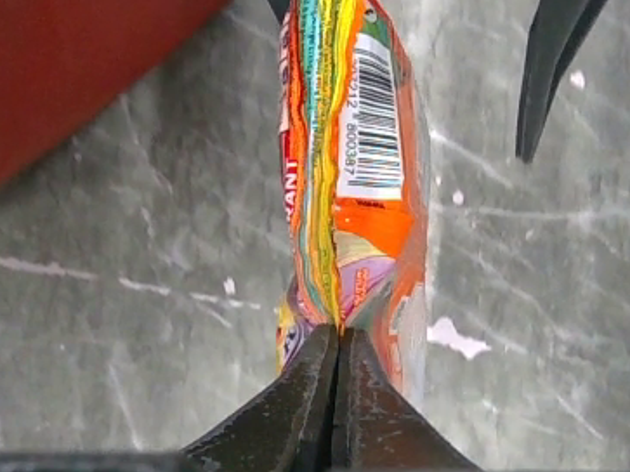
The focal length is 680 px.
**Question:** What's the depth of the orange packet located at column 349, row 141 in this frame? Roughly is fine. Spell it out.
**Answer:** Fourteen centimetres

**Question:** Checking: how far is pixel column 540, row 396 from my camera right now? Roughly is fine. Spell it out.
**Answer:** Thirty-seven centimetres

**Question:** Tell me whether pixel column 87, row 9 is closer to the camera than pixel column 549, row 51.
**Answer:** No

**Question:** what is distance between the orange packet located at column 349, row 141 and pixel column 87, row 9
Roughly is fine. Spell it out.
**Answer:** Nineteen centimetres

**Question:** What's the depth of pixel column 571, row 339 in this frame? Roughly is fine. Spell it out.
**Answer:** Thirty-seven centimetres

